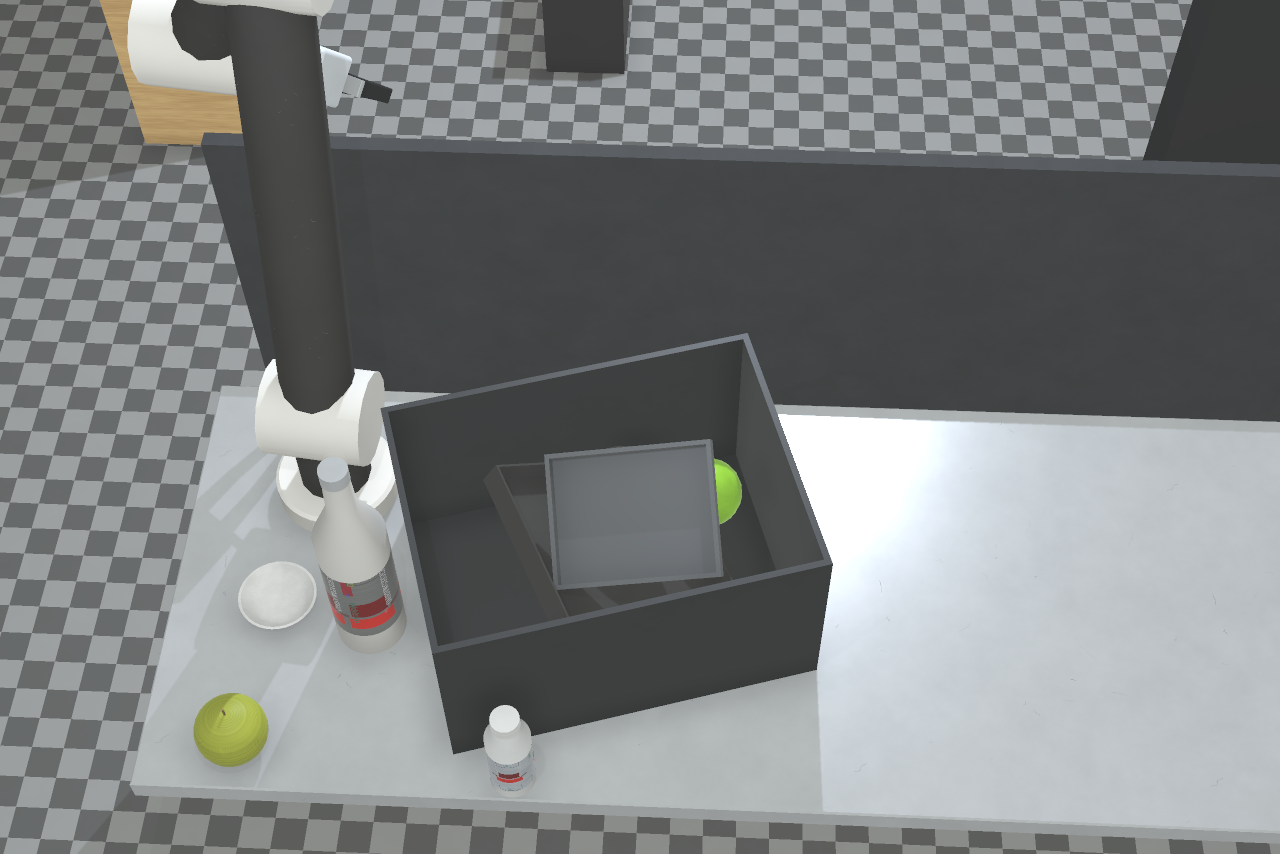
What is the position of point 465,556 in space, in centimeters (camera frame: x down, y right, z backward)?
(14.6, -19.7, -202.8)

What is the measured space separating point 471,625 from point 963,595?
0.546 meters

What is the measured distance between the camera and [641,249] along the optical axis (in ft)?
7.220

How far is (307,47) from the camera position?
1636 millimetres

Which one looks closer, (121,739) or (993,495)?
(993,495)

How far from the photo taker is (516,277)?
88.79 inches

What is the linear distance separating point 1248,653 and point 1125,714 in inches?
6.38

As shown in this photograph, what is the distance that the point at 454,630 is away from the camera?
1.973m

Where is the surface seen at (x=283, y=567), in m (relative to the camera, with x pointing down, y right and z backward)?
(0.157, -0.399, -2.011)

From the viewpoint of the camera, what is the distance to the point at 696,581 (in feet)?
6.447

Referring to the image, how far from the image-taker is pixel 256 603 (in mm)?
1993

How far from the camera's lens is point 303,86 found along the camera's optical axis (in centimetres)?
165.4

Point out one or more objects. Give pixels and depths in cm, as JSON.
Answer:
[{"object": "tray", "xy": [633, 515], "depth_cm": 182.5}, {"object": "bowl", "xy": [277, 595], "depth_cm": 199.9}]

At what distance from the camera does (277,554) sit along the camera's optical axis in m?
2.035

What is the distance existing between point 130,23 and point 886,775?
1.071 m

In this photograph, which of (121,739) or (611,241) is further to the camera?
(121,739)

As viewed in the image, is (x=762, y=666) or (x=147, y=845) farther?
(x=147, y=845)

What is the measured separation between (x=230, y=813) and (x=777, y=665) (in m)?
1.076
